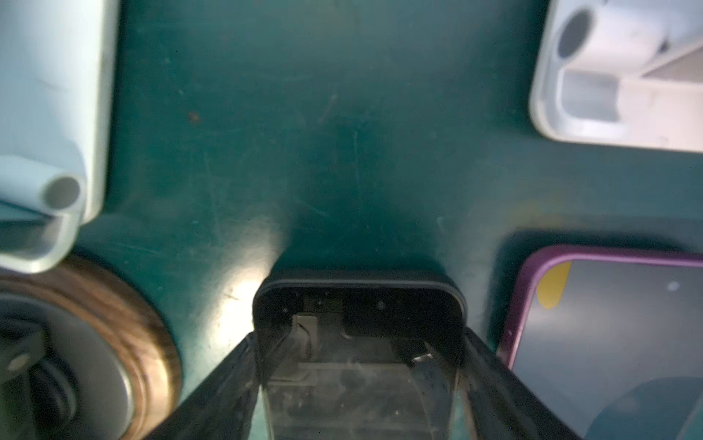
Q1. Which direction, right or left, would you tug the purple-cased phone at (608,343) to get it nearer the middle of the image?
A1. Left

Q2. Would pushing the black phone at (359,323) to the left, as seen from the camera, move it toward the purple-cased phone at (608,343)?
A2. No

